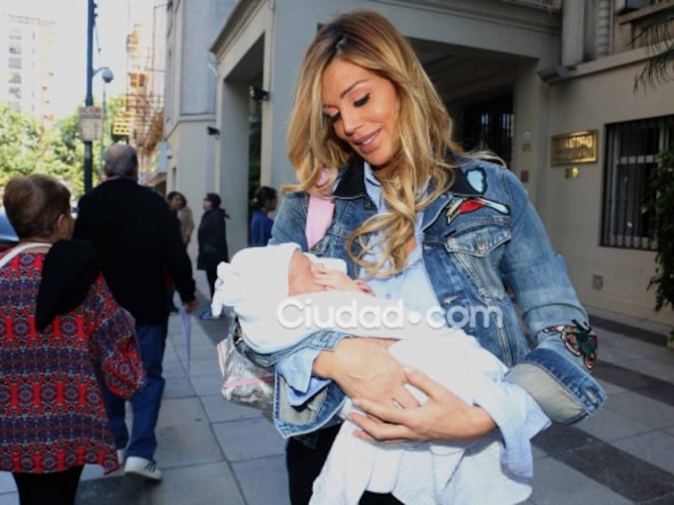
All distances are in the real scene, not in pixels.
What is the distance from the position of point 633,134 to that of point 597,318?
3128 mm

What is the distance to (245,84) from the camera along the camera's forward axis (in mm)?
14686

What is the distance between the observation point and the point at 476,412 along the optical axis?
116cm

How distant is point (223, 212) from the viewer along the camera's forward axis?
9.75 metres

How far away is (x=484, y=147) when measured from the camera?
1.67 meters

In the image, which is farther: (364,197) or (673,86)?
(673,86)

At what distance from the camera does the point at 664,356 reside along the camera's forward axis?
699cm

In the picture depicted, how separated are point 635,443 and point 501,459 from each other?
396 cm

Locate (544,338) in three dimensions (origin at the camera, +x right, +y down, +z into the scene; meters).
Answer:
(0.47, 0.20, 1.32)

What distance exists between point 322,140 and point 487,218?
514 mm

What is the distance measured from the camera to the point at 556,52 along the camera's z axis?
11.3 metres

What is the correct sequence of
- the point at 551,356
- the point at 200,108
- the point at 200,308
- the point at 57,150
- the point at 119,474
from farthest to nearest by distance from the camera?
the point at 57,150, the point at 200,108, the point at 200,308, the point at 119,474, the point at 551,356

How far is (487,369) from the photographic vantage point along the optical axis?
1.28m

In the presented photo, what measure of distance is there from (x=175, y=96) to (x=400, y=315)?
22626mm

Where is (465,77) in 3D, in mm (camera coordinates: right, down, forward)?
(2888, -3933, 13081)

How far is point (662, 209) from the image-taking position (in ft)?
23.1

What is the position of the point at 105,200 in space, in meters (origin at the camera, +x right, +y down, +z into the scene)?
(-1.59, -0.36, 4.07)

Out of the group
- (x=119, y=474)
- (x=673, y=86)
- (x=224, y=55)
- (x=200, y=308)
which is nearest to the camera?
(x=119, y=474)

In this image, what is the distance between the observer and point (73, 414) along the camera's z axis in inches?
103

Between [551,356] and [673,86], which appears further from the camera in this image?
[673,86]

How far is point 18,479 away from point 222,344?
1.68m

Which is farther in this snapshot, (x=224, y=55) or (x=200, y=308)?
(x=224, y=55)

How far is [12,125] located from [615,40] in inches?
1894
